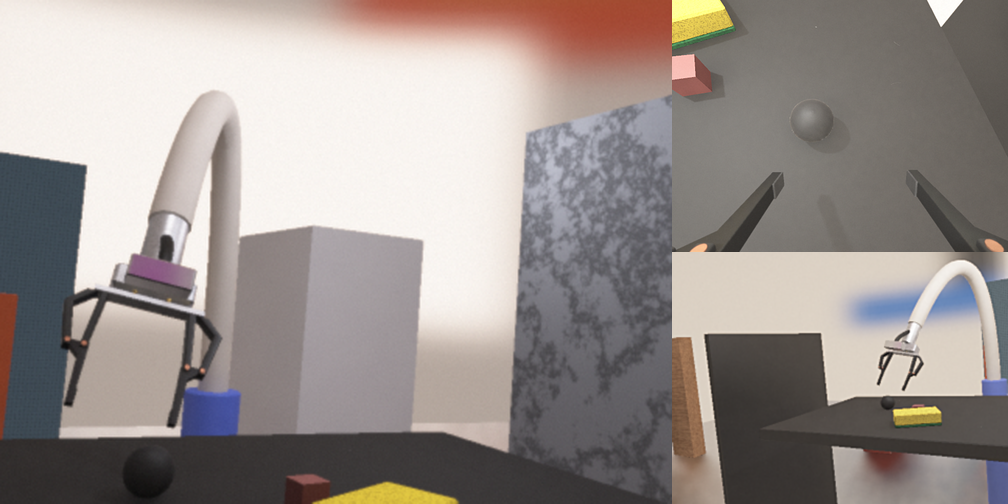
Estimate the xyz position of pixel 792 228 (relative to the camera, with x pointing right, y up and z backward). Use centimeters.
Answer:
(-4.2, -9.2, -14.5)

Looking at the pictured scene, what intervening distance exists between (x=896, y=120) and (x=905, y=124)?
0.53 inches

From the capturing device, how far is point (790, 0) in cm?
23.9

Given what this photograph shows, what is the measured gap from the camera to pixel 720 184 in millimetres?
148

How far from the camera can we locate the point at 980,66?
0.354 meters

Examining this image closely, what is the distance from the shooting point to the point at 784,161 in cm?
16.3

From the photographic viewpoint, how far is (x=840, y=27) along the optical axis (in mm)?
237

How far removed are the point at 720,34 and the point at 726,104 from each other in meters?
0.096

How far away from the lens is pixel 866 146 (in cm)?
18.1

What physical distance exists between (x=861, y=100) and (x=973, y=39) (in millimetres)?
368

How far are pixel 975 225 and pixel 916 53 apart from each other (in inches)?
9.28

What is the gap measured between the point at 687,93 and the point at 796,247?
0.184 m

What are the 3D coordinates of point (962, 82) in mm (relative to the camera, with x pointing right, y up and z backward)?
(188, 67, -239)

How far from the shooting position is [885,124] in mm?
194

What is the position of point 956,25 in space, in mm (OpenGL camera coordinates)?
(298, 258, -396)

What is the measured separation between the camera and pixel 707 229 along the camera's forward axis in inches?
5.36

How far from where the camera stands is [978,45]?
35.3 cm

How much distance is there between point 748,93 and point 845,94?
0.366ft
